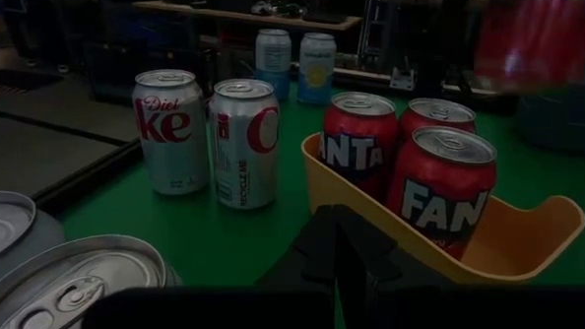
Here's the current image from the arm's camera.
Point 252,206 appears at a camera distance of 32.8 centimetres.
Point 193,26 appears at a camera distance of 308.7 centimetres.
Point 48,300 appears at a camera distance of 10.2 centimetres.
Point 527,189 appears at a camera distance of 40.1 centimetres.
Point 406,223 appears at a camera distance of 22.0 centimetres.
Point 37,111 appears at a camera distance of 274.5 centimetres.
